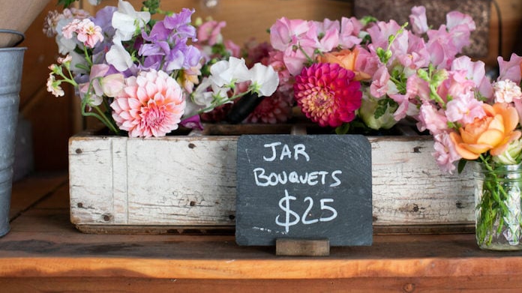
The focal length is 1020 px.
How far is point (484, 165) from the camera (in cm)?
135.9
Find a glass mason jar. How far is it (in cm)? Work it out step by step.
Pixel: (504, 205)
Edges: (503, 249), (505, 165)
Apparent size = √((505 − 503)² + (249 − 165)²) = 84 px
Real size ≈ 11.4 cm
Distance from the camera = focal length × real size / apparent size = 1020 × 11.4 / 84 = 138.4 cm
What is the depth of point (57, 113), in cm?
190.1
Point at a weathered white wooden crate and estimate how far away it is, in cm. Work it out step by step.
Pixel: (210, 186)
Edges: (69, 183), (471, 189)
Apparent size = √((471 − 69)² + (189 − 183)²) = 402 px
Real size ≈ 56.6 cm
Distance from the camera = focal length × real size / apparent size = 1020 × 56.6 / 402 = 143.6 cm
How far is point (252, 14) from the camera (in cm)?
191.7
